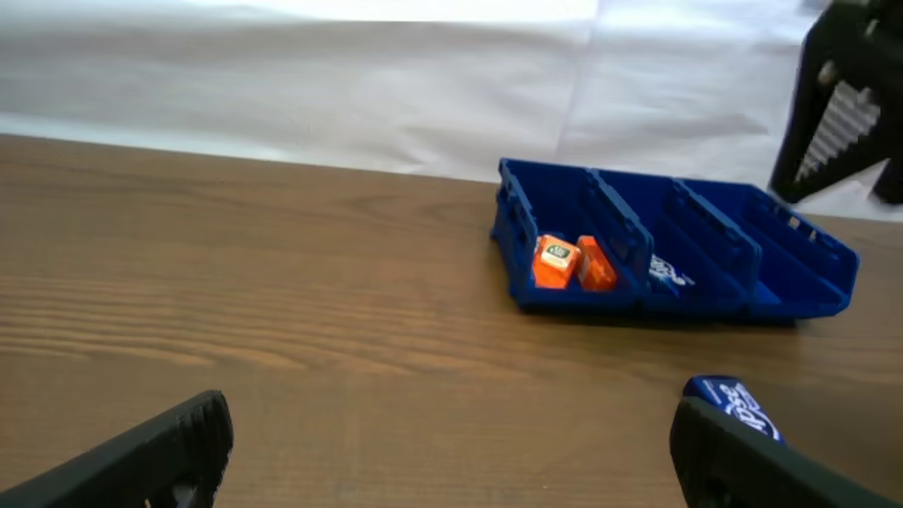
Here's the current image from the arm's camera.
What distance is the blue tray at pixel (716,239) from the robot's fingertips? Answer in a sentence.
From the end effector fingertips to the blue tray at pixel (716,239) it is 16.3 in.
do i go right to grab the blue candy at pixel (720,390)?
Yes.
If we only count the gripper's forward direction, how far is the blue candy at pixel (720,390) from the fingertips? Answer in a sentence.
Ignoring sideways offset, the blue candy at pixel (720,390) is ahead of the fingertips along the gripper's pointing direction by 7.0 in.
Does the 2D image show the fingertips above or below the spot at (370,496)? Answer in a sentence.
In the 2D image, the fingertips are above the spot at (370,496).
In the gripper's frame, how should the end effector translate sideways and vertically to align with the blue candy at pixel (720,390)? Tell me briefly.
Move 7.1 in to the right and 5.8 in down.
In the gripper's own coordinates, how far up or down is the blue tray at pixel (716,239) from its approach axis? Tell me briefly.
Shift 4.0 in down.
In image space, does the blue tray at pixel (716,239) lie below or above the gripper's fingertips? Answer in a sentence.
In the camera image, the blue tray at pixel (716,239) is above the gripper's fingertips.
